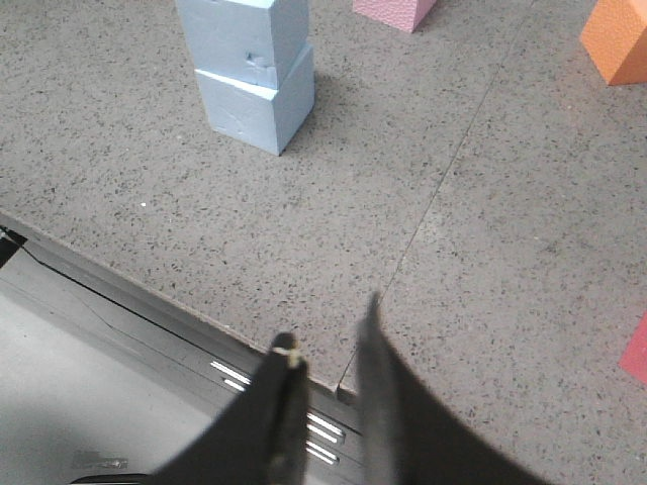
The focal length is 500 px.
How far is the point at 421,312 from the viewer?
30.9 cm

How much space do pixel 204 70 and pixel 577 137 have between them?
0.278 meters

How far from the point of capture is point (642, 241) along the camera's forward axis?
334 mm

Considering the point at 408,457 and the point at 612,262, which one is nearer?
the point at 408,457

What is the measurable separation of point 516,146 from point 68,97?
351 mm

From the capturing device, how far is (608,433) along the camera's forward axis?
0.898 ft

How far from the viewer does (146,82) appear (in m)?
0.408

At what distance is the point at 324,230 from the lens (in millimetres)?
338

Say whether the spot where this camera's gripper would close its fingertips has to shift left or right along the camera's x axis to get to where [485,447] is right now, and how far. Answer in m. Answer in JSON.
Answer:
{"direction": "right", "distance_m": 0.020}

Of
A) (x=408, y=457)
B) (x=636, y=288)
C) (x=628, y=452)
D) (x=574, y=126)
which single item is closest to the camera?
(x=408, y=457)

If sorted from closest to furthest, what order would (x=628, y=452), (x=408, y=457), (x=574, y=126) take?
1. (x=408, y=457)
2. (x=628, y=452)
3. (x=574, y=126)

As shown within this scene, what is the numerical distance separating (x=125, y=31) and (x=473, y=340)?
0.381 metres

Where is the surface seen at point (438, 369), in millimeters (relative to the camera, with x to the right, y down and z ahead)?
(69, 81, 291)

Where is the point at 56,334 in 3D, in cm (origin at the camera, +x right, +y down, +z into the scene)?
(-63.1, 24.9, 120.0)

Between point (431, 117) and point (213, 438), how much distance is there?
353mm

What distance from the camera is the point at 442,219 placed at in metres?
0.343

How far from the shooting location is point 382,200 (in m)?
0.351

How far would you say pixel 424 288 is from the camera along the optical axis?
317mm

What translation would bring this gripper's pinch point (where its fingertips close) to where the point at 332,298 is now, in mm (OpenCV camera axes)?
(4, 11, 197)

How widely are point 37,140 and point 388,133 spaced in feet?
0.868

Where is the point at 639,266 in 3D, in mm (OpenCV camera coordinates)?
(206, 23, 325)

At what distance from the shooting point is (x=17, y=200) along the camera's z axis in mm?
351

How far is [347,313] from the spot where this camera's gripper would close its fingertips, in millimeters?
194

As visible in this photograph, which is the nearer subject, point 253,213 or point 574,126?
point 253,213

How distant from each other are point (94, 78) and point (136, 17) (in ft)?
0.259

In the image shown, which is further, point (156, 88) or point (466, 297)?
point (156, 88)

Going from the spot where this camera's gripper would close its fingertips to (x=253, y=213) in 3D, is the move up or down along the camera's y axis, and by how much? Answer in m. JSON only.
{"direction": "up", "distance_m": 0.044}
